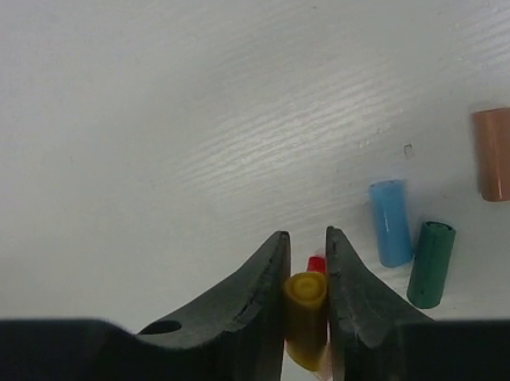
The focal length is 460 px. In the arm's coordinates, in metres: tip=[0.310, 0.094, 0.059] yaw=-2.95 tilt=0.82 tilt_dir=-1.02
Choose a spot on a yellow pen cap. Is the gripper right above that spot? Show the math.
Yellow pen cap: pixel (305, 309)
Going straight down, the gripper lands at: (341, 221)
Error right in the image ~ 0.012 m (measured in the arm's xy plane; from this camera angle, the point appears left of the landing spot)
Error up in the image ~ -0.010 m
Image right, in the arm's axes = (cos(yaw), sin(yaw)) = (cos(-2.95), sin(-2.95)) = (-0.982, -0.190)
Image up, in the arm's axes = (-sin(yaw), cos(yaw)) = (0.190, -0.982)
Move = error right * image right + error up * image up = 0.012 * (-0.982, -0.190) + (-0.010) * (0.190, -0.982) = (-0.014, 0.008) m
Target = tip + move = (0.310, 0.094) + (-0.014, 0.008) = (0.296, 0.102) m
Distance to move = sqrt((-0.014)**2 + 0.008**2) = 0.016 m
Lined up (within 0.02 m)? 0.016 < 0.02, so yes
